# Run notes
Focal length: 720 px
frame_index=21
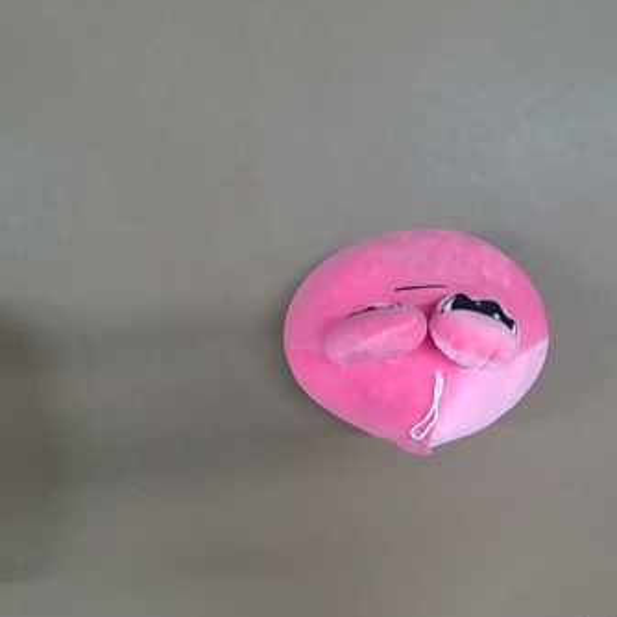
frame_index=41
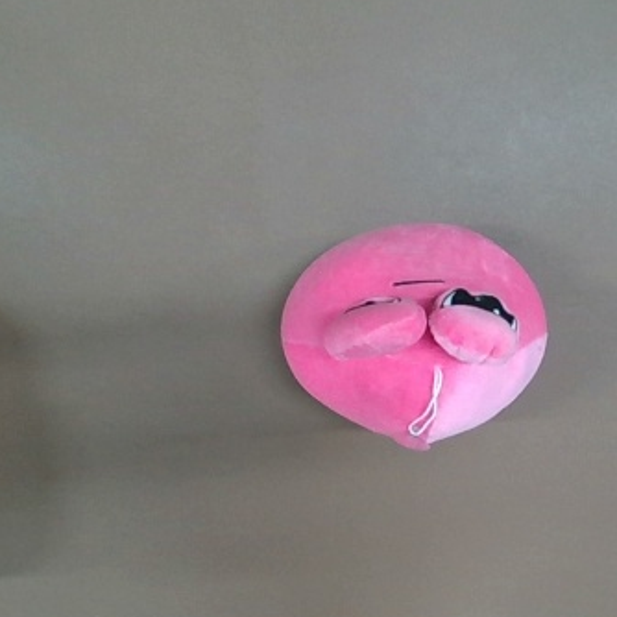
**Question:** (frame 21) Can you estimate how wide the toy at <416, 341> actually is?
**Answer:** About 161 mm

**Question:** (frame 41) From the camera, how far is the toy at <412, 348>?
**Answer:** About 437 mm

